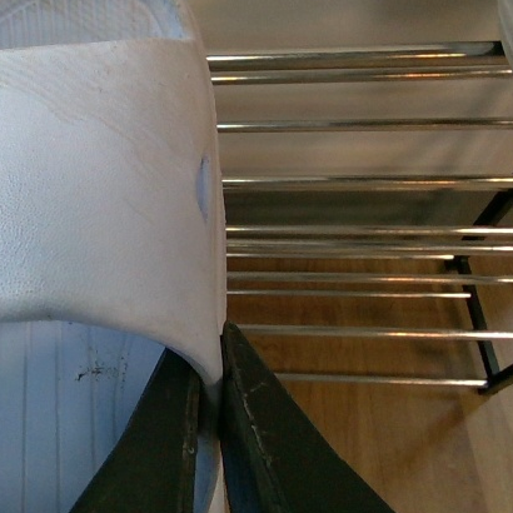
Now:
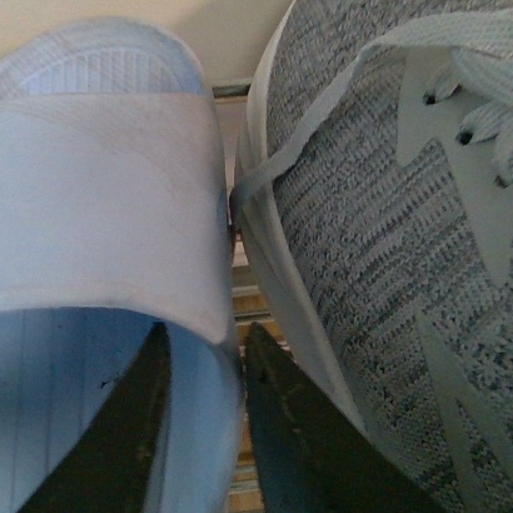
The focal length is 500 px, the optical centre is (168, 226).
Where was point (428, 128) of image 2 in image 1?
out of view
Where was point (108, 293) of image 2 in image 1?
moved
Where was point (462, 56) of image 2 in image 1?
out of view
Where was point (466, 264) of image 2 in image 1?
out of view
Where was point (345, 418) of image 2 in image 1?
on the gripper
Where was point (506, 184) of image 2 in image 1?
out of view
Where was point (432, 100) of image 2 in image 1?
out of view
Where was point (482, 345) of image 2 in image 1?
out of view
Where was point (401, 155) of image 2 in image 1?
out of view
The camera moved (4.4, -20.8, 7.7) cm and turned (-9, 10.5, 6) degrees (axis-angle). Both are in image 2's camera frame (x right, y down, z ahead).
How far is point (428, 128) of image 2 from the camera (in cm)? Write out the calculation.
Same point in image 1: out of view, so can't triangulate
Estimated depth ≈ 10.5 cm
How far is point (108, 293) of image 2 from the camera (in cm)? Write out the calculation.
Same point in image 1: it moved, so can't triangulate
Estimated depth ≈ 8.7 cm
